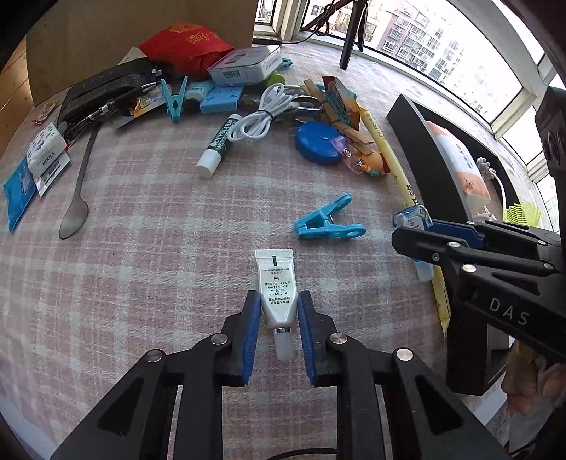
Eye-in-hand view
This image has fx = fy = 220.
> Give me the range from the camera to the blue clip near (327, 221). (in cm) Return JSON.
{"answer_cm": 14.9}
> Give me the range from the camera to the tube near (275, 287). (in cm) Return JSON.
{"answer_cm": 12.6}
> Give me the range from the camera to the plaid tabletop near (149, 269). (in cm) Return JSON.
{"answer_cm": 12.8}
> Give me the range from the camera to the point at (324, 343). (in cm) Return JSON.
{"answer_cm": 7.8}
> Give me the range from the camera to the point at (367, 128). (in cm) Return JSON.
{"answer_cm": 18.8}
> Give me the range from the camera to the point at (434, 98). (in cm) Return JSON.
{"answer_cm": 36.8}
